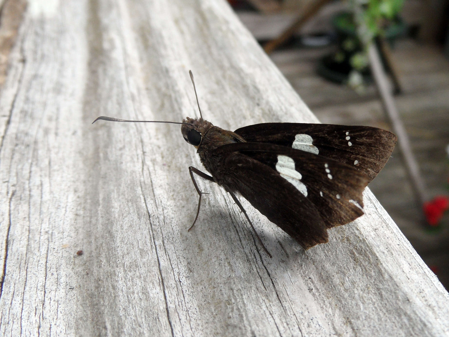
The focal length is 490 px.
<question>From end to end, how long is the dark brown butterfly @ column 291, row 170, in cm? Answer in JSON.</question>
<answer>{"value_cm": 3.9}</answer>
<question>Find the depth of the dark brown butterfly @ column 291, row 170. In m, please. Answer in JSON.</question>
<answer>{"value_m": 0.068}</answer>
